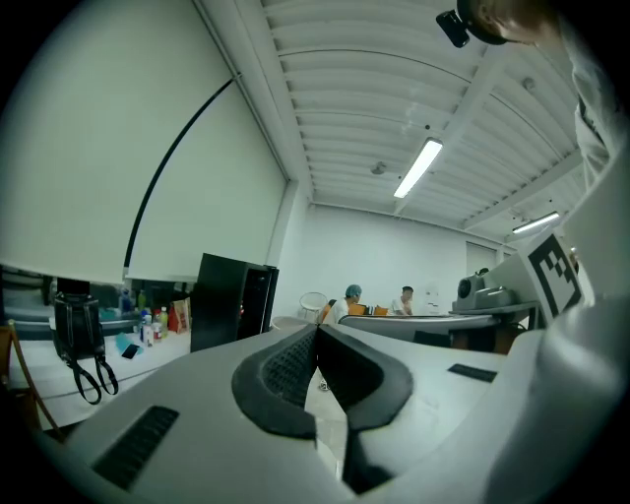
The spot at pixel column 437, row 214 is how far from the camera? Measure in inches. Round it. approx. 110 in
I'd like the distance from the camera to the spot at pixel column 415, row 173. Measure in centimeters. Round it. approx. 154 cm
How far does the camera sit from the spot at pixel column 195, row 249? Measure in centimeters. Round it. approx. 95 cm
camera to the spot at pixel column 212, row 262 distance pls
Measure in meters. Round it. approx. 0.79 m
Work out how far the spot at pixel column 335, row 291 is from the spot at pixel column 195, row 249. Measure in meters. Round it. approx. 2.45 m
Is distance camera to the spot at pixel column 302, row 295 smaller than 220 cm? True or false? false
